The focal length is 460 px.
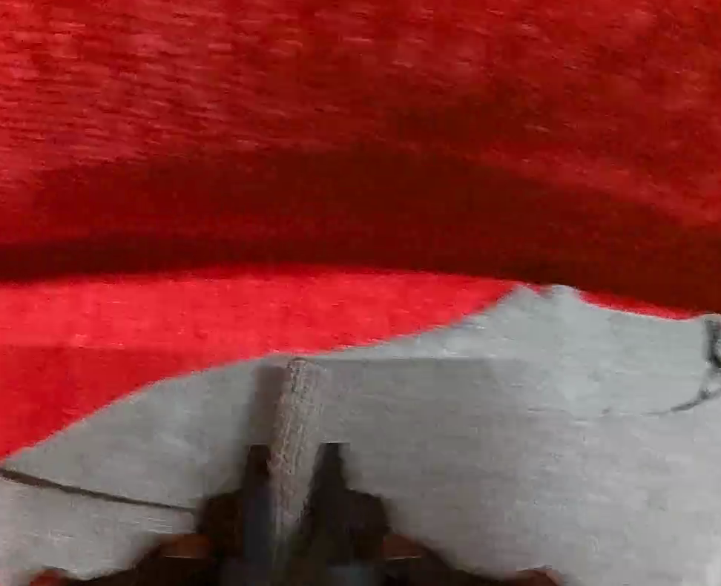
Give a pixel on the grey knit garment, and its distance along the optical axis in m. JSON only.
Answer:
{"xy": [550, 465], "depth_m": 0.147}

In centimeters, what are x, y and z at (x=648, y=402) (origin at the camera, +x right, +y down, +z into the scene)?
(13.3, 4.5, 17.5)

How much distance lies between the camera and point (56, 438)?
116 mm

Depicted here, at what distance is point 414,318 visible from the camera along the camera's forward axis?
7.19 inches

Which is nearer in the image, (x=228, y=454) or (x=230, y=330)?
(x=228, y=454)

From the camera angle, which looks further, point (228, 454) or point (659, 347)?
point (659, 347)

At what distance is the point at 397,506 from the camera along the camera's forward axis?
0.13 metres

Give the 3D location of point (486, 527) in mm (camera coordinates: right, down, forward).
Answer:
(43, 73, 129)

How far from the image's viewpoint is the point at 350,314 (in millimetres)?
178

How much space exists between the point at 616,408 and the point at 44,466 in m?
0.21

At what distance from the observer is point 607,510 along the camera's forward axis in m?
0.14

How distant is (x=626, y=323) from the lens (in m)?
0.19

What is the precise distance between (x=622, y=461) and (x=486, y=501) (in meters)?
0.07

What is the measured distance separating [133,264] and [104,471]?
84 millimetres

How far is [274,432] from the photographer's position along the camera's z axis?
5.08 inches

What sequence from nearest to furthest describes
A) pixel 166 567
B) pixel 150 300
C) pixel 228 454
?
pixel 166 567 → pixel 228 454 → pixel 150 300

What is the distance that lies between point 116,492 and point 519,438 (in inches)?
5.29

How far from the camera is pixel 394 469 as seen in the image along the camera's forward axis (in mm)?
134
